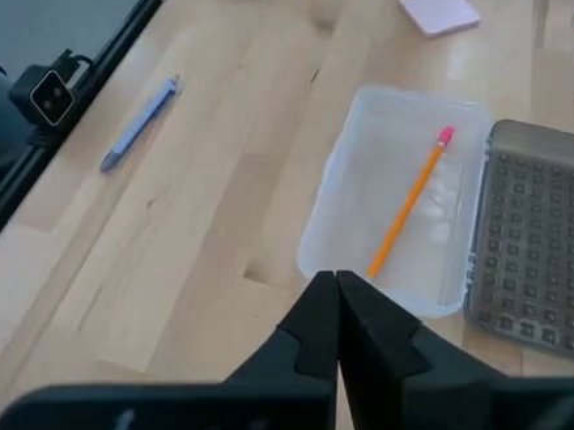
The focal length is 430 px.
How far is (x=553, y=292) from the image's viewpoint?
1.141ft

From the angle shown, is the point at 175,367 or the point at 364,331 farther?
the point at 175,367

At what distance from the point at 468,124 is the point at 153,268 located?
34.9 cm

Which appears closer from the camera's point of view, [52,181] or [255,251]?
[255,251]

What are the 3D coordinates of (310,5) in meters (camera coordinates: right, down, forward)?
(0.031, -0.275, 0.560)

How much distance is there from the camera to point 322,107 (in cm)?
46.7

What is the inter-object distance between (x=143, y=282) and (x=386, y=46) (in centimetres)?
38.9

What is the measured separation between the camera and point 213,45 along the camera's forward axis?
1.724 feet

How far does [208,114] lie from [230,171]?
0.273 ft

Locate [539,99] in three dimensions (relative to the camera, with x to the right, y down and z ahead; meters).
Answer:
(0.281, -0.128, 0.464)

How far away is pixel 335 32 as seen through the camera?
53.1 centimetres

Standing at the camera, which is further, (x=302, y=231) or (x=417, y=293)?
(x=302, y=231)

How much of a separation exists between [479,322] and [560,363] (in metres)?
0.067

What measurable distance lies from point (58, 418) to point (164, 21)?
0.598 meters

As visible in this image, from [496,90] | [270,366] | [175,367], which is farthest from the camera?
[496,90]

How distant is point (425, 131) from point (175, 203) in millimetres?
264

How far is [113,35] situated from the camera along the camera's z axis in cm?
53.8

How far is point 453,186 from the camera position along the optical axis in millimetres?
406

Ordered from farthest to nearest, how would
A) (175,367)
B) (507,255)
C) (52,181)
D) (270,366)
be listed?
(52,181) → (507,255) → (175,367) → (270,366)

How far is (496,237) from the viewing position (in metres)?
0.376

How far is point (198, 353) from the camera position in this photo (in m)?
0.339

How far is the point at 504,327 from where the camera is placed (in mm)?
336

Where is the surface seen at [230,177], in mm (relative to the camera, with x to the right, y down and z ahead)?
(-56, -37, 425)
